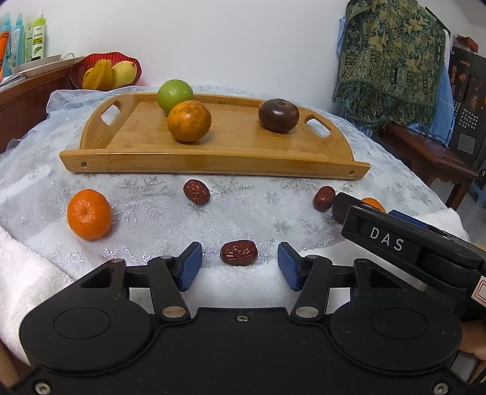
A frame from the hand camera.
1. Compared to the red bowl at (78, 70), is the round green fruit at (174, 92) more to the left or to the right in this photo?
right
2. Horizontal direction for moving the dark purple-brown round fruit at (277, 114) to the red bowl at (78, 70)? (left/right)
left
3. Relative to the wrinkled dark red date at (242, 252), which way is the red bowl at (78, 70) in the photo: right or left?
left
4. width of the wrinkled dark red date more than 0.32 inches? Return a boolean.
true
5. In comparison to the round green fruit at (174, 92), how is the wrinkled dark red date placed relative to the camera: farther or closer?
closer
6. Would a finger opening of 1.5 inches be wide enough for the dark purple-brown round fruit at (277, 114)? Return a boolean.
false
